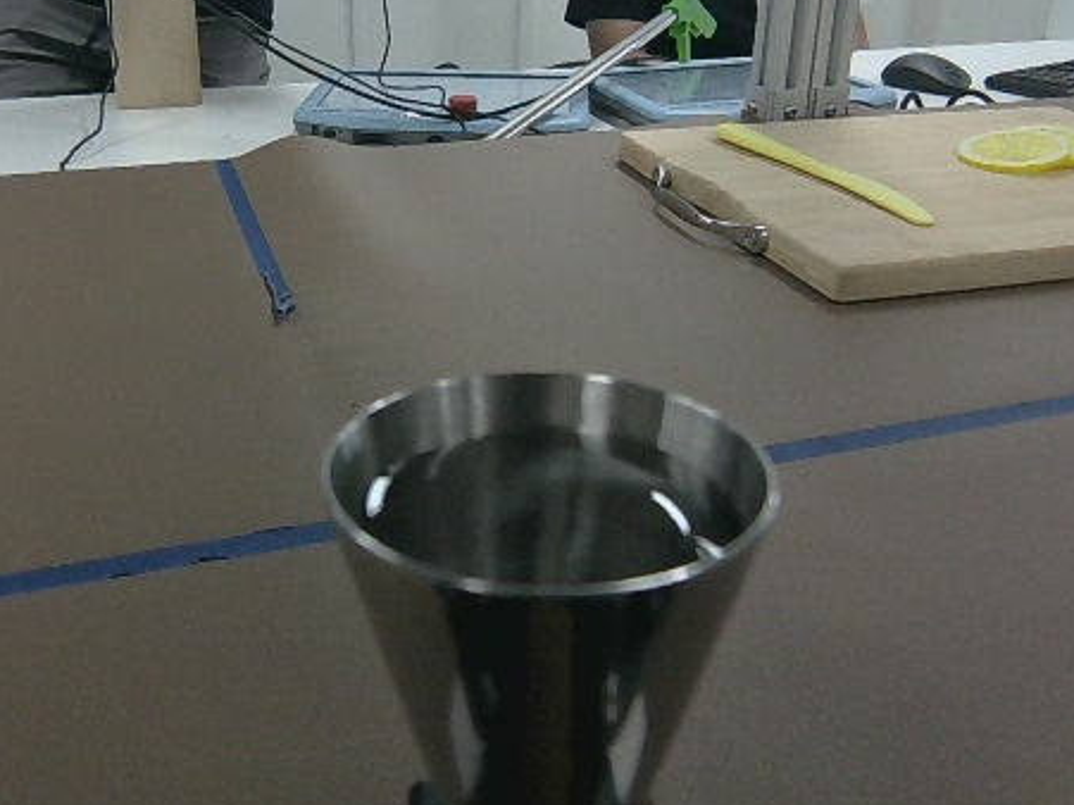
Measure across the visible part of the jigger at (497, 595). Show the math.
Actual size: about 3.7 cm
Endpoints: (360, 595), (737, 595)
Size in the image = 737 - 360 = 377 px
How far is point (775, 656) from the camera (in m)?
0.28
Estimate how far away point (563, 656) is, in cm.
10.1
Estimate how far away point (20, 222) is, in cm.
57.6
